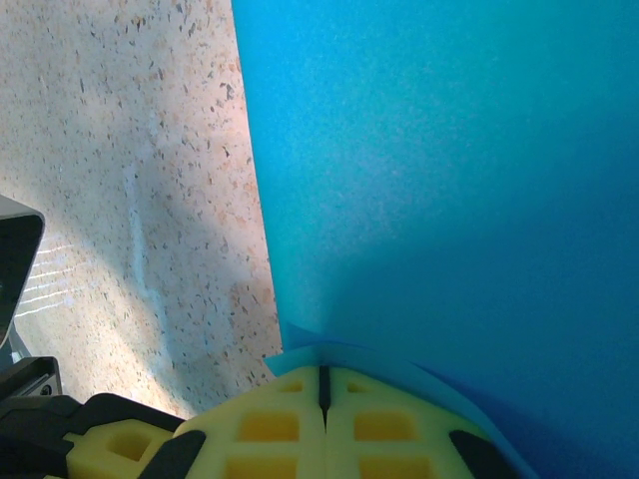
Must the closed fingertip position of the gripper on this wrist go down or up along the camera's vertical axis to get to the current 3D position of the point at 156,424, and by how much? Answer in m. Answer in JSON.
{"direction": "down", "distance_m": 0.019}

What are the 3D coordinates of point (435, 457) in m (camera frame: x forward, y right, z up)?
(0.055, 0.016, -0.031)

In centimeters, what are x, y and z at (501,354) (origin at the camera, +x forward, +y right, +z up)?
(6.2, 2.9, -1.8)

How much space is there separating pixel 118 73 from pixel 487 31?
0.133 metres

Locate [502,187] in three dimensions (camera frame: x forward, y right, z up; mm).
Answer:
(55, 26, 8)

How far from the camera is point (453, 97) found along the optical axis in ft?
0.186

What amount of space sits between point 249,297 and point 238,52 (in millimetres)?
64

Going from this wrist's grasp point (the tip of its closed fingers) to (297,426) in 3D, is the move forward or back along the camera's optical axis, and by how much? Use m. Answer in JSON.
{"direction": "back", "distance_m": 0.029}

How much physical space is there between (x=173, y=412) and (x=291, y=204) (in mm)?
137

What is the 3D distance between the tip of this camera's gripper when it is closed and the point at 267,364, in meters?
0.021

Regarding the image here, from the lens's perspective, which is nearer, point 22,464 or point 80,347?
point 22,464

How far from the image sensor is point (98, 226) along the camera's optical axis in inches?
7.49

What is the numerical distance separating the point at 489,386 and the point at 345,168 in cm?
4.6

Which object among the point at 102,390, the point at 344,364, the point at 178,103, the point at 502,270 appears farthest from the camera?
the point at 102,390

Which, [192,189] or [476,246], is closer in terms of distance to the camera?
[476,246]

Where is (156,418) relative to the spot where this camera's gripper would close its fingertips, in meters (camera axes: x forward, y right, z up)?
(0.024, -0.051, -0.018)

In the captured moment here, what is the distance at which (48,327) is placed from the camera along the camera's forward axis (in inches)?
13.65

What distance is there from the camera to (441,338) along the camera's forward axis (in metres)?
0.069

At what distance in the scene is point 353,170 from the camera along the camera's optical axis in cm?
7.3

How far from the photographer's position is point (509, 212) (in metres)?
0.055

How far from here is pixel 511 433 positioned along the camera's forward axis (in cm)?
6.5

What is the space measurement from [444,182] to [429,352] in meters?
0.031

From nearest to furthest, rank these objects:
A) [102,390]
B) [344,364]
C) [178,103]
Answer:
[344,364]
[178,103]
[102,390]

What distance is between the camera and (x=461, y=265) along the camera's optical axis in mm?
63

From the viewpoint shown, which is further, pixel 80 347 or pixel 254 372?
pixel 80 347

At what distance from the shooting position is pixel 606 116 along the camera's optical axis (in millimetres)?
46
